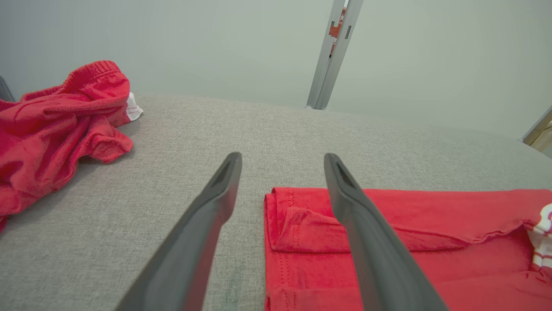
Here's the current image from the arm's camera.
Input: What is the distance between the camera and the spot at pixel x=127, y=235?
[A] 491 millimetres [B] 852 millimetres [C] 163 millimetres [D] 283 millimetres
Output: C
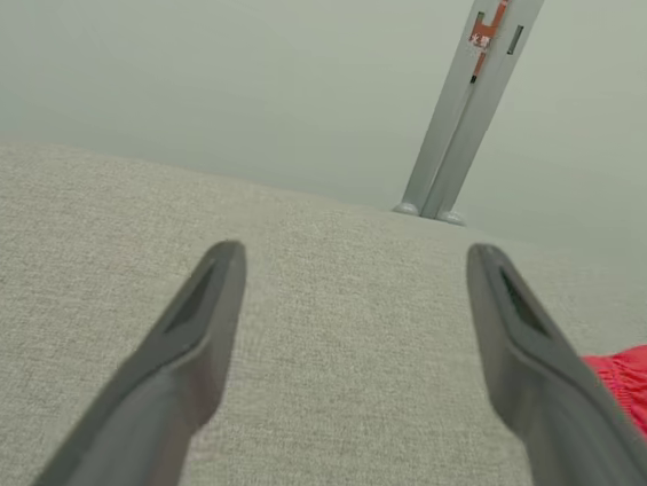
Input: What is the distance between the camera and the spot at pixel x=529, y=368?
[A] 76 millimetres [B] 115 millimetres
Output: A
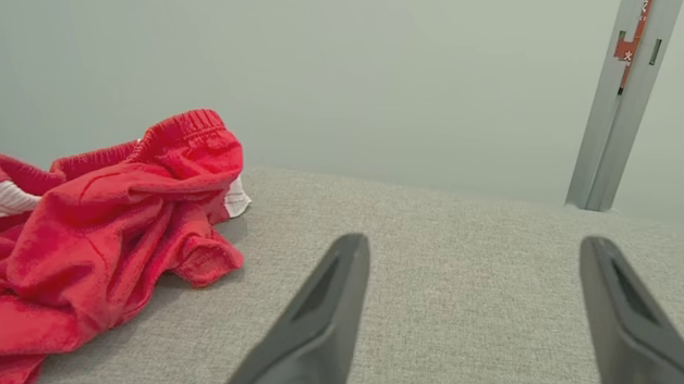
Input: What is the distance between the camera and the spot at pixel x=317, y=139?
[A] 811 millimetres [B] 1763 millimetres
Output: A
